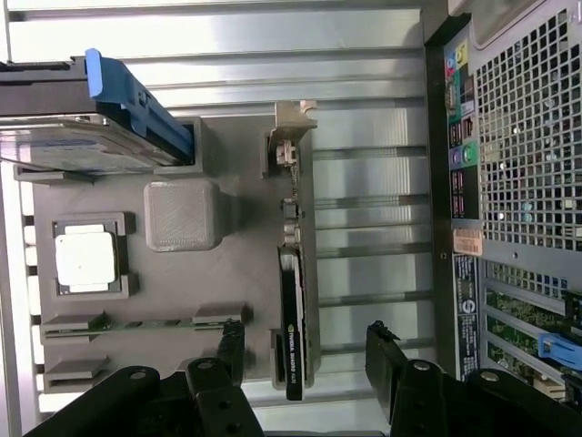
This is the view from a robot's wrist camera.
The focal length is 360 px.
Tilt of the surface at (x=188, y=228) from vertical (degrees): 90
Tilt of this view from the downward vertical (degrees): 2
